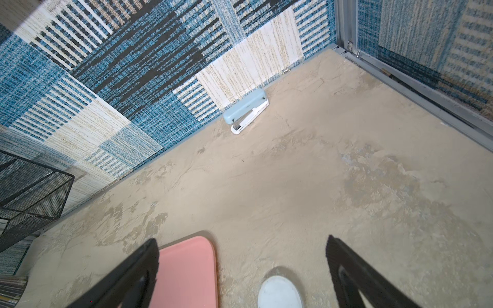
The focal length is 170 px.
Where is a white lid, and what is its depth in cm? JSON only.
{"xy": [280, 292], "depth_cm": 20.9}
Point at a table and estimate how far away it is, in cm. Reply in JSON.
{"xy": [294, 173], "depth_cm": 28.9}
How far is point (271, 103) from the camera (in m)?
0.41
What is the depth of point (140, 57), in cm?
37.7
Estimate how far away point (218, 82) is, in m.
0.45
